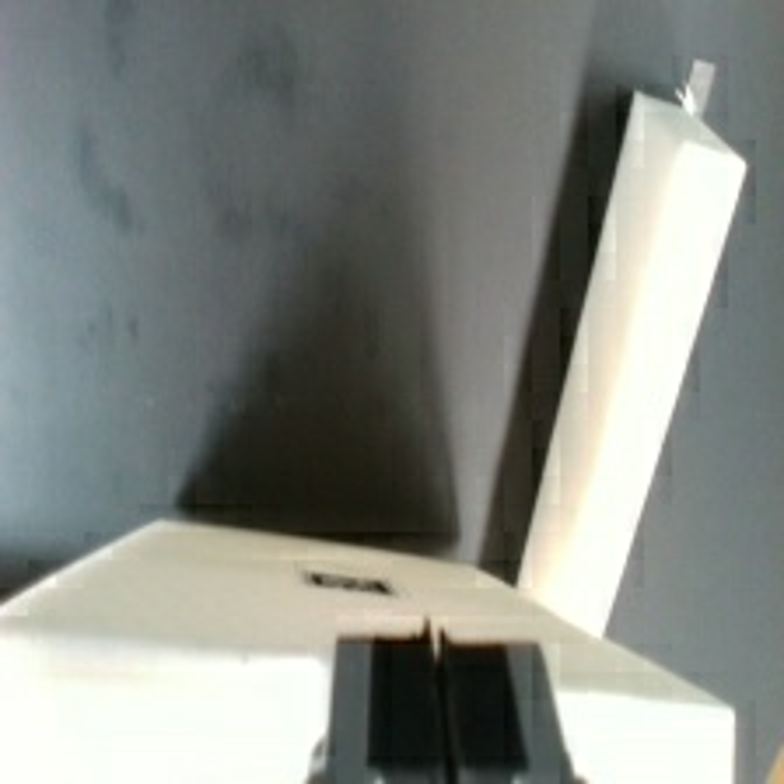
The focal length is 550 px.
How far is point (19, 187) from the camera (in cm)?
16.5
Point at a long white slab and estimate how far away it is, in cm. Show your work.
Position in the image: (631, 351)
Edge pixels: (575, 354), (680, 379)
Size in the image = sqrt((680 - 575)^2 + (379 - 354)^2) = 108 px
Real size: about 3.5 cm
Distance from the camera = focal length * real size / size in the image = 550 * 3.5 / 108 = 17.8 cm
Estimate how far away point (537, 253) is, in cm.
19.3
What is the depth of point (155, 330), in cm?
18.5
